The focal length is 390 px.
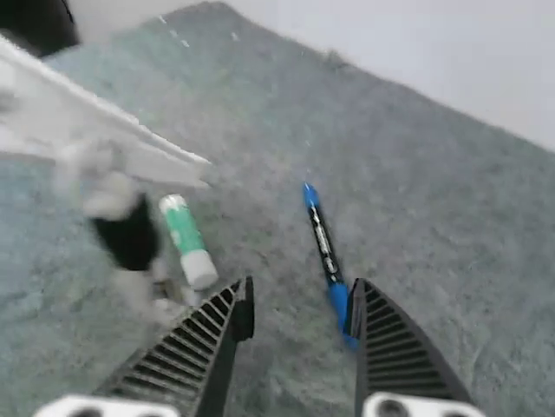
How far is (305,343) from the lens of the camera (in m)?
0.276

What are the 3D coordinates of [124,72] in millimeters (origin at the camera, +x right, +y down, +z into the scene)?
(-217, -184, 529)

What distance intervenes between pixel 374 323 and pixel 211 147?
1.143 feet

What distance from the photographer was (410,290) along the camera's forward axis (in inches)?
11.87

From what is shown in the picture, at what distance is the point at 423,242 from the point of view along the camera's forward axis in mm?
330

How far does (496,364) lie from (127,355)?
0.253 meters

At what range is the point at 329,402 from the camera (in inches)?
9.79

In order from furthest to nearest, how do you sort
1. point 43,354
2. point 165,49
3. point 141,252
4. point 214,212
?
point 165,49, point 214,212, point 43,354, point 141,252

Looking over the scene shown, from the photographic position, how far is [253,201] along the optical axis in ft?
1.202

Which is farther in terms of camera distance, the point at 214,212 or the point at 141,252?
the point at 214,212

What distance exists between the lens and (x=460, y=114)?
1.467ft

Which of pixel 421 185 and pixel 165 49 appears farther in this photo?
pixel 165 49

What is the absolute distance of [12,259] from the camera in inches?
13.15

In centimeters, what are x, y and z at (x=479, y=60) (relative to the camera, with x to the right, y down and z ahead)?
(20.3, -15.5, 41.2)

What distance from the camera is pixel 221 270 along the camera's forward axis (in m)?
0.318

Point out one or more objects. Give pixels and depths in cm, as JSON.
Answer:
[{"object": "green-capped stick", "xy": [187, 239], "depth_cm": 31.2}, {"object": "blue pen", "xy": [321, 239], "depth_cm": 33.0}]

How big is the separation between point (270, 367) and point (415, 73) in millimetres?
377

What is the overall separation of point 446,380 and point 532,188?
13.84 inches
